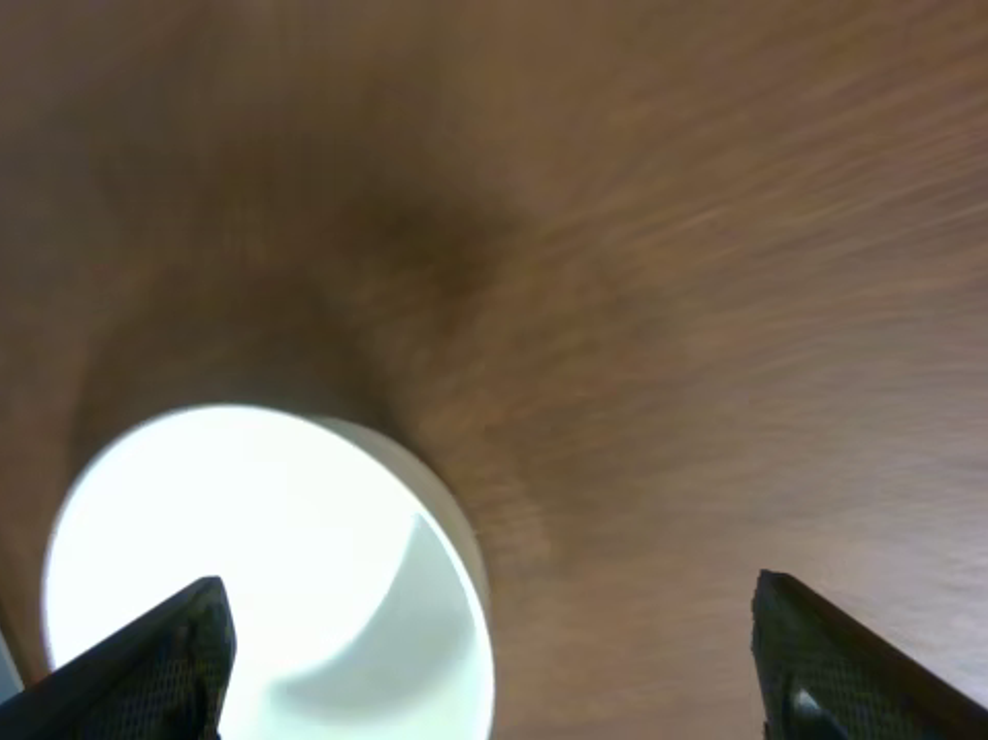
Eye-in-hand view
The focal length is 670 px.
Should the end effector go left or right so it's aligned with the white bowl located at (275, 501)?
Left.
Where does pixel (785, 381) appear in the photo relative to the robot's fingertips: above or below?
Above.
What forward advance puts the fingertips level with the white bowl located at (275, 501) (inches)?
3.8 in.
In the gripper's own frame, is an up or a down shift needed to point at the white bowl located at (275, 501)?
Down.
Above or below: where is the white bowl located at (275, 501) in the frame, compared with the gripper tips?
Above.
